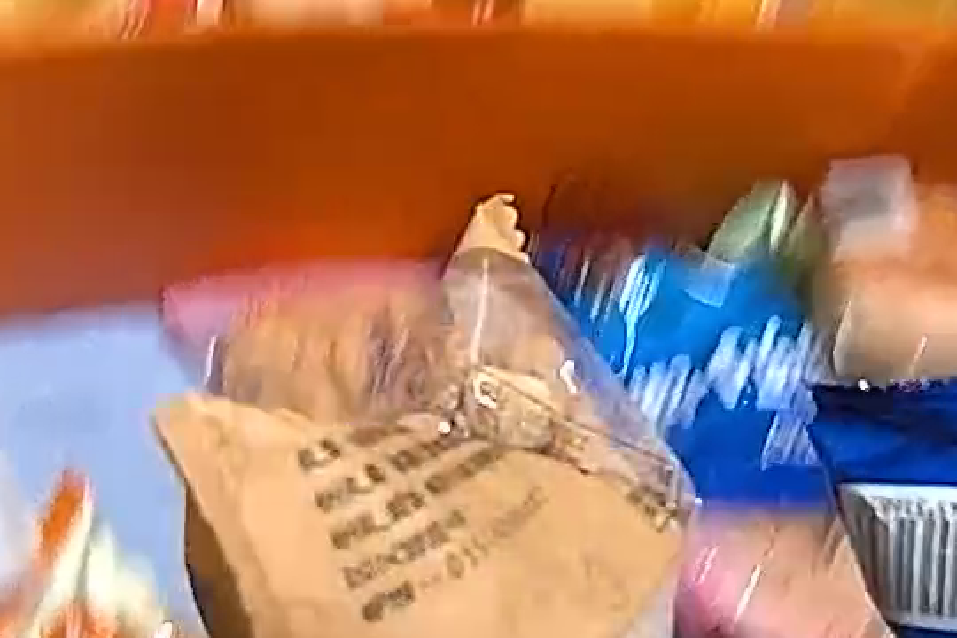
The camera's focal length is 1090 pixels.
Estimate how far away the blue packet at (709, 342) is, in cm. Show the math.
Real size: about 8.0 cm
Opposite edges: (642, 247), (822, 503)
Size in pixels = sqrt((822 - 642)^2 + (503 - 247)^2) = 313 px
Distance = focal length * real size / size in pixels = 1090 * 8.0 / 313 = 27.9 cm
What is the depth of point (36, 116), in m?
0.19
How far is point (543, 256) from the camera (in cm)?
27.4
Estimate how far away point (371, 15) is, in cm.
19.2
